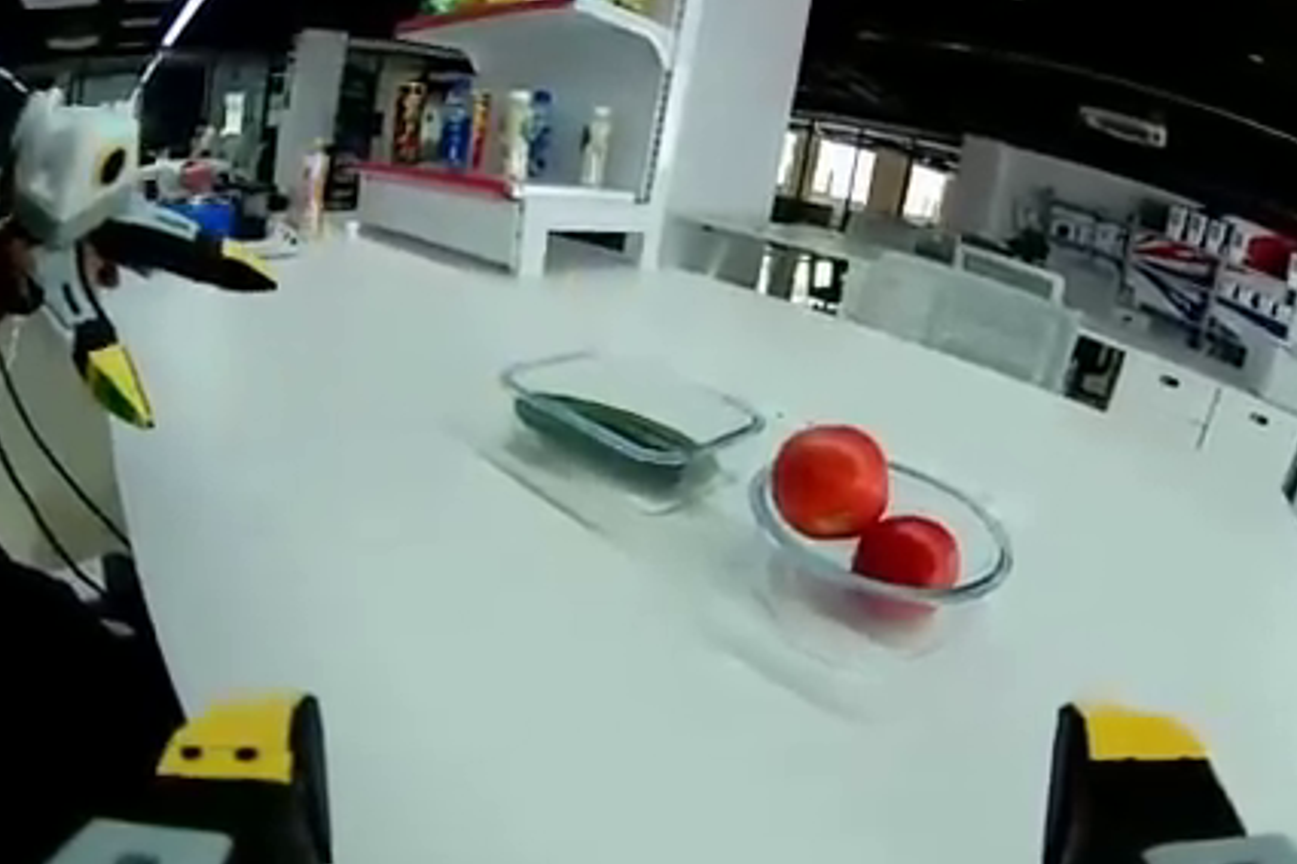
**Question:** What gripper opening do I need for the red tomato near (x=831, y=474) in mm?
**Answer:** 70 mm

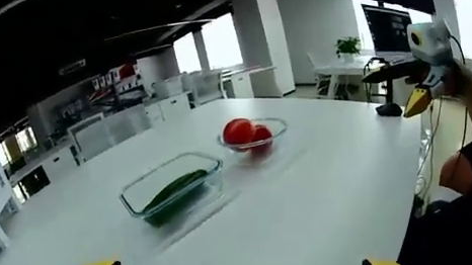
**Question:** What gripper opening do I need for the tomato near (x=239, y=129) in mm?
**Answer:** 66 mm

